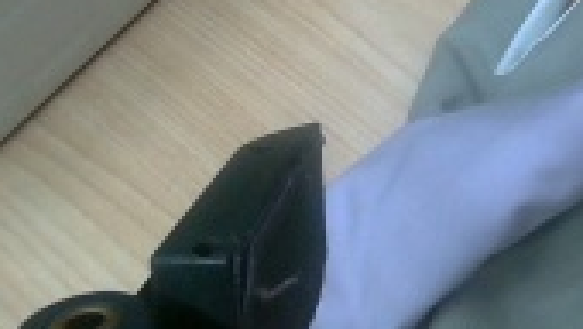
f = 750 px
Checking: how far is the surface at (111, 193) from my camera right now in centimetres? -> About 26.2 cm
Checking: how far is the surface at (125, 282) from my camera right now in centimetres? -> About 24.3 cm
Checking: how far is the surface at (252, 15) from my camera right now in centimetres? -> About 28.5 cm
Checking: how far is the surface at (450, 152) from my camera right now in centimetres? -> About 17.8 cm
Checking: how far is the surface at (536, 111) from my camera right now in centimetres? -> About 17.0 cm
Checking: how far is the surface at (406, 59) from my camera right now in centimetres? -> About 25.6 cm
